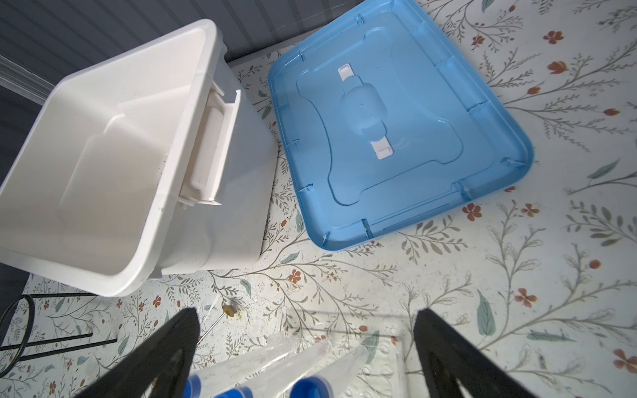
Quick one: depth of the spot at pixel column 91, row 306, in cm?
41.4
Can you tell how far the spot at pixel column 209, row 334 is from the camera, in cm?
30.4
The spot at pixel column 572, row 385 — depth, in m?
0.171
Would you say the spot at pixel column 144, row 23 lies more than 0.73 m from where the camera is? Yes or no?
No.
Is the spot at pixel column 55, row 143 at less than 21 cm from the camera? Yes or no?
No.
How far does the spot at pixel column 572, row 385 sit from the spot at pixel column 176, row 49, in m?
0.447
